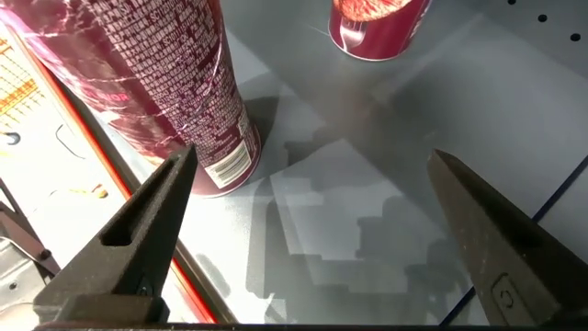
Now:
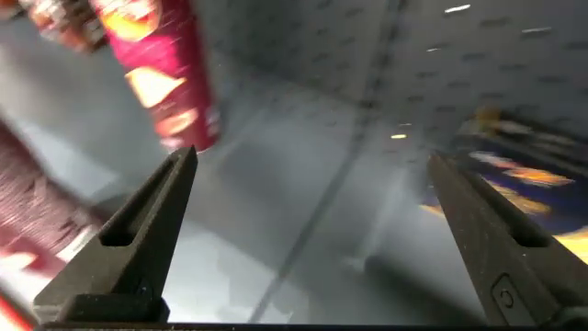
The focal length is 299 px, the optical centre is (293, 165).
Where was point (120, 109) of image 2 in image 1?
out of view
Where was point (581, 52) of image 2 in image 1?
out of view
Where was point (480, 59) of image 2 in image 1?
out of view
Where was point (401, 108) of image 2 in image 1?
out of view
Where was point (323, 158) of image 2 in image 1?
[563, 105]
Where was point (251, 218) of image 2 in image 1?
hidden
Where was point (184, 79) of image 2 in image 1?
out of view
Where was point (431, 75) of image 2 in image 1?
out of view
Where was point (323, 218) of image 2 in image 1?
[555, 199]
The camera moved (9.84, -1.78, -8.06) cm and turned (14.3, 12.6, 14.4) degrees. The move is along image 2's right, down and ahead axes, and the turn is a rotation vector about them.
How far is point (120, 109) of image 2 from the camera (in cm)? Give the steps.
In image 1: out of view, so can't triangulate
Depth by eye ≈ 38.6 cm
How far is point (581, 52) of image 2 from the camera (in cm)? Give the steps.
In image 1: out of view, so can't triangulate
Depth by eye ≈ 18.2 cm
